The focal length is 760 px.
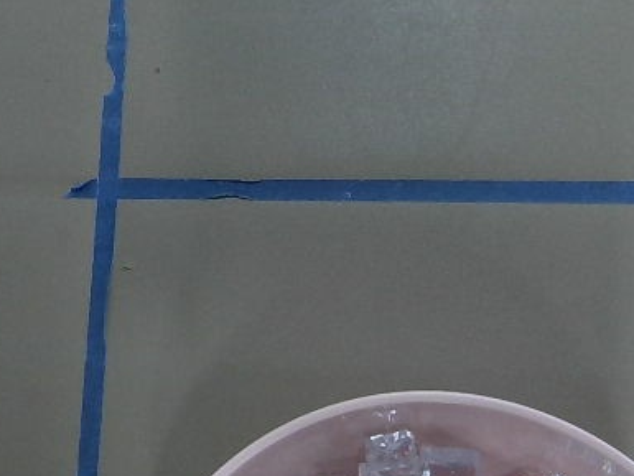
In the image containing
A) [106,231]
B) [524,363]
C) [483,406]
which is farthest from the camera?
[106,231]

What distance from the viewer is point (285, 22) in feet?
1.21

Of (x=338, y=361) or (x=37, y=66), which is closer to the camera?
(x=338, y=361)

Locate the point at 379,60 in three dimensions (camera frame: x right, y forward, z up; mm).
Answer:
(29, 363, 83)

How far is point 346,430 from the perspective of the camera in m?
0.26

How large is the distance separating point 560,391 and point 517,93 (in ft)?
0.45

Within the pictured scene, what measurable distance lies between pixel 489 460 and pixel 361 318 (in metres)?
0.09

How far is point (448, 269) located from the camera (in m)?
0.34

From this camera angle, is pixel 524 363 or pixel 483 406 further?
pixel 524 363

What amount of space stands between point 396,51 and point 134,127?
0.423 feet

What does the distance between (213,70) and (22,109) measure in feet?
0.31

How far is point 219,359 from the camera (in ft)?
1.13

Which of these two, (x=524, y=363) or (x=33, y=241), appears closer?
(x=524, y=363)

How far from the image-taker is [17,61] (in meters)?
0.38

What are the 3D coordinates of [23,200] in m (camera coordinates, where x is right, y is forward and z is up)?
(-0.141, 0.363, 0.018)

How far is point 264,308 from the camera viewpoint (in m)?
0.35

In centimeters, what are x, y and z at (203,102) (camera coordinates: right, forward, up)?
(-5.4, 36.5, 6.4)

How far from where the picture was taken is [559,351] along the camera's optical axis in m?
0.34

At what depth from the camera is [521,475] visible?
0.29m

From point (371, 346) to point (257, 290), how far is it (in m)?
0.06

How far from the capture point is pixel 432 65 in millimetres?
361

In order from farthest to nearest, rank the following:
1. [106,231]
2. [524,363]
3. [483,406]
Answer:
[106,231]
[524,363]
[483,406]

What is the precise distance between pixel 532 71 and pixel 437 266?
100 mm
